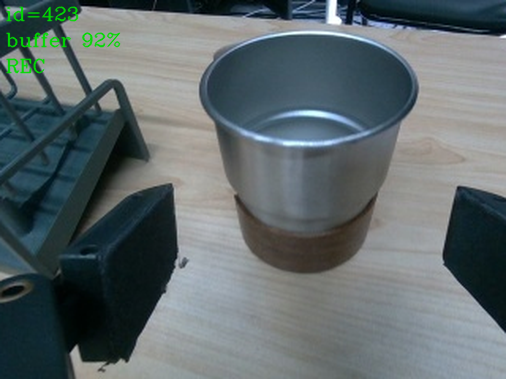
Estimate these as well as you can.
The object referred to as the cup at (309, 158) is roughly 10 centimeters long.
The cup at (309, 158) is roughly 7 centimeters across.
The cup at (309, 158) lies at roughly 11 centimeters from the camera.
